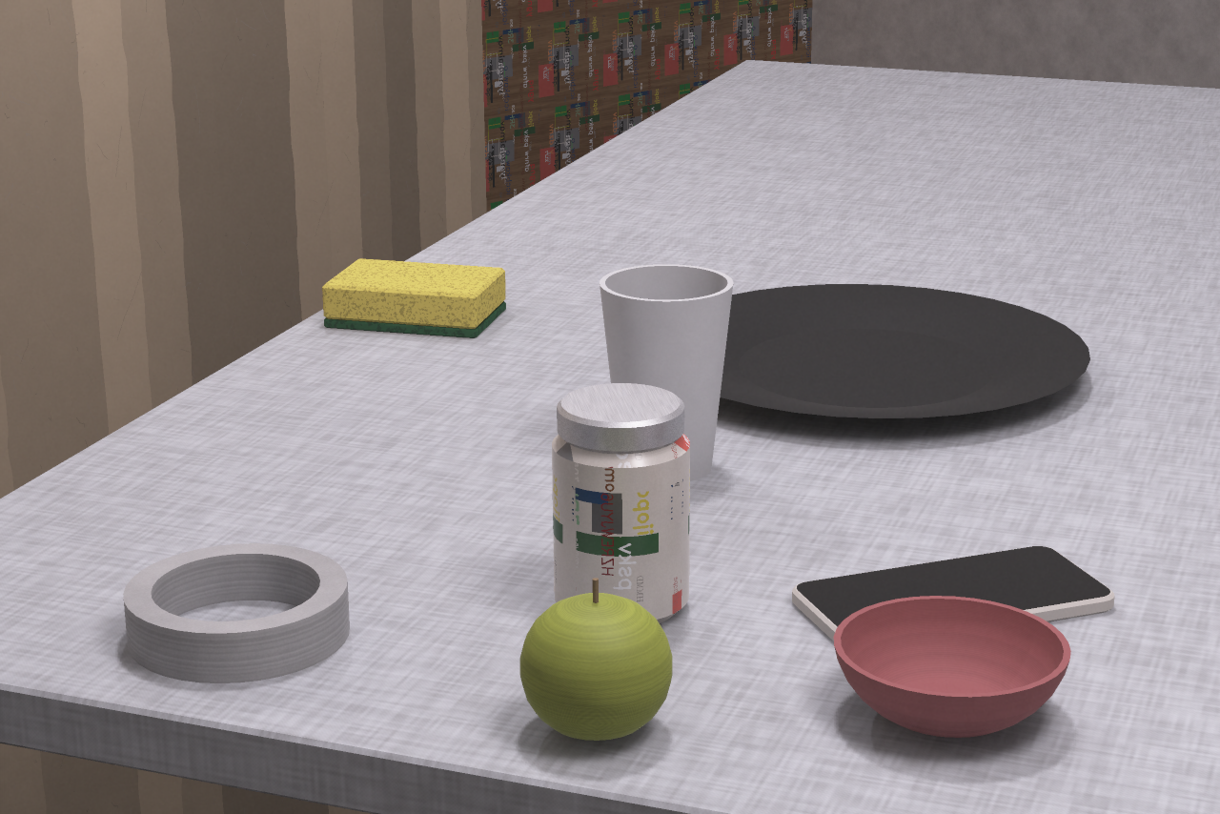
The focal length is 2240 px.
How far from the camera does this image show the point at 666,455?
3.286 ft

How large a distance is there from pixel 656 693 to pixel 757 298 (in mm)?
602

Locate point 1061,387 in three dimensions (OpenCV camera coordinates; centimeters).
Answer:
(26.1, -1.1, 129.2)

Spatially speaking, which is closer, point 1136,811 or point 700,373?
point 1136,811

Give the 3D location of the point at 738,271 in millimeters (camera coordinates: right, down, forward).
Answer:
(91, -97, 1594)

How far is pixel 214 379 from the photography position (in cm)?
137.0

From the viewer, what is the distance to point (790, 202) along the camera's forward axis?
1.782 m

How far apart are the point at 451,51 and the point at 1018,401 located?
4.149ft

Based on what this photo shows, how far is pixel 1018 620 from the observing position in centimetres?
96.4

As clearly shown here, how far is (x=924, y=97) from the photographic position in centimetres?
217.3

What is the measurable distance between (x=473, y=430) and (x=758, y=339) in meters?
0.231

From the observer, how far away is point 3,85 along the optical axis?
5.457 feet

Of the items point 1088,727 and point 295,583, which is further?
point 295,583

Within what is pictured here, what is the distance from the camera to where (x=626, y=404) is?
3.322 feet

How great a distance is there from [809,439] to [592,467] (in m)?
0.294

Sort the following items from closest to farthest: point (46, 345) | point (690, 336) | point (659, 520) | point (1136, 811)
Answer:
point (1136, 811)
point (659, 520)
point (690, 336)
point (46, 345)

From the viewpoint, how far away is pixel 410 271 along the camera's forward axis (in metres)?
1.491

